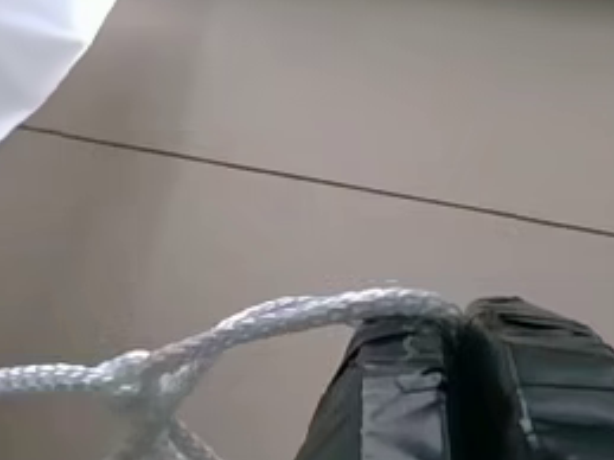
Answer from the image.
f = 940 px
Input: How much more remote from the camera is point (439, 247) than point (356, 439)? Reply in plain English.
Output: 14.8 centimetres more distance.
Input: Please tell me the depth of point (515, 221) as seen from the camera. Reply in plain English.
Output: 21.9 centimetres from the camera.
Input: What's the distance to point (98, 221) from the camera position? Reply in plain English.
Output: Looks like 22.4 centimetres.
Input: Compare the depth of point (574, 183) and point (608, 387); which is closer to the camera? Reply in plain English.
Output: Point (608, 387) sits closer.
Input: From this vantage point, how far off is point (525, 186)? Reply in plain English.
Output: I'd say 22.6 centimetres.
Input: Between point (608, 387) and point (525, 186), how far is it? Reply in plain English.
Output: Roughly 16.0 centimetres in a straight line.
